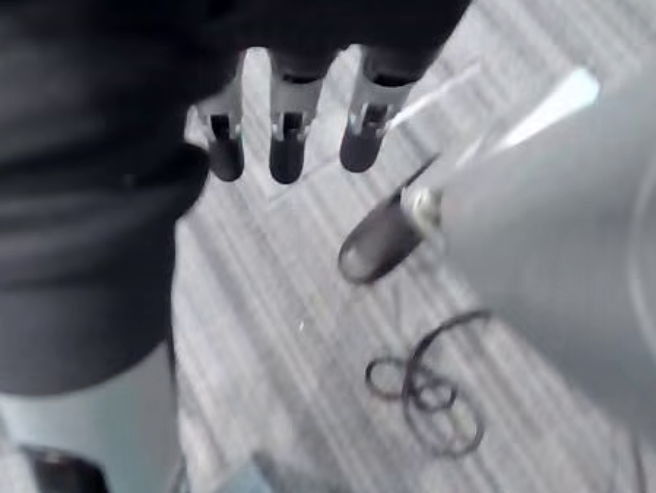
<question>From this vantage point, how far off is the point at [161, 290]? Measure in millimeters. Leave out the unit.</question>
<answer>64</answer>
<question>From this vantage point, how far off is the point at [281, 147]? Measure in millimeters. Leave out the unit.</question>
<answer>167</answer>
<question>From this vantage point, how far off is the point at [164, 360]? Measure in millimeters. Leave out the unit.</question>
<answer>72</answer>
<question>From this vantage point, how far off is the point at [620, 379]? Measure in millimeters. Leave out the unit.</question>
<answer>133</answer>
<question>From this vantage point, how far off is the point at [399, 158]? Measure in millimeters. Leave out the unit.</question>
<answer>541</answer>
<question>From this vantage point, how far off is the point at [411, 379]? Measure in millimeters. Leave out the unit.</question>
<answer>511</answer>
